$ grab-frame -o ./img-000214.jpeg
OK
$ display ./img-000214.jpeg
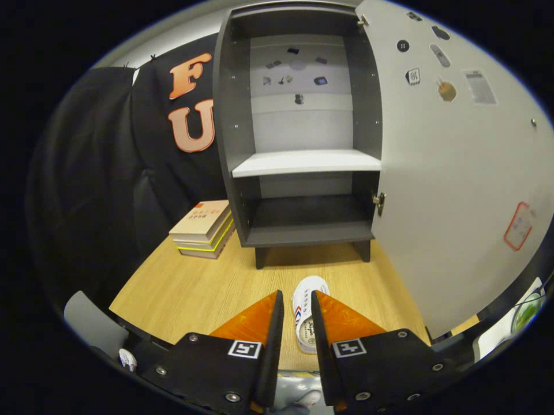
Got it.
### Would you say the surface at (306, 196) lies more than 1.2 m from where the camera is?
Nope.

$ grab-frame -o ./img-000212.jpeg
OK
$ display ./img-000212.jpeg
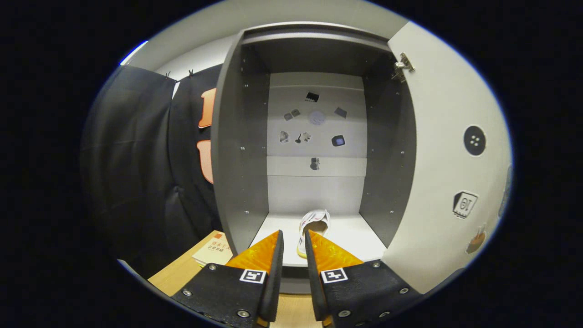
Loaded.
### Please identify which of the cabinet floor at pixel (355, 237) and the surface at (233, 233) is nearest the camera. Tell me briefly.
The surface at (233, 233) is the nearer one.

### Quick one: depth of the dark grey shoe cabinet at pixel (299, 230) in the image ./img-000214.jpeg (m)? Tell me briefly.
The depth is 0.492 m.

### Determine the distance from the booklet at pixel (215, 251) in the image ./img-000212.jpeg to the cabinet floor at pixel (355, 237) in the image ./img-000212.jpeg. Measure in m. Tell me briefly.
Just about 0.569 m.

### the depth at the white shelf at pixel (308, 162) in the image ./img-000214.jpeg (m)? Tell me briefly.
Somewhere near 0.419 m.

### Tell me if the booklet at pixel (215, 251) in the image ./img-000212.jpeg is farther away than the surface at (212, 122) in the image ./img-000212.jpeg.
Yep.

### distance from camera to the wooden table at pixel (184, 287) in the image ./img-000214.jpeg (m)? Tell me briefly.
Approximately 0.472 m.

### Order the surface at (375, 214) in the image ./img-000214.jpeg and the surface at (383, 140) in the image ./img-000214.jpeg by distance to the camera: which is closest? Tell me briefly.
I'd say the surface at (383, 140) in the image ./img-000214.jpeg.

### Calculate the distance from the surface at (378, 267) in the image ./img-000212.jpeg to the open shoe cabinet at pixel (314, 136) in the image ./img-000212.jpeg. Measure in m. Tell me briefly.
Just about 0.496 m.

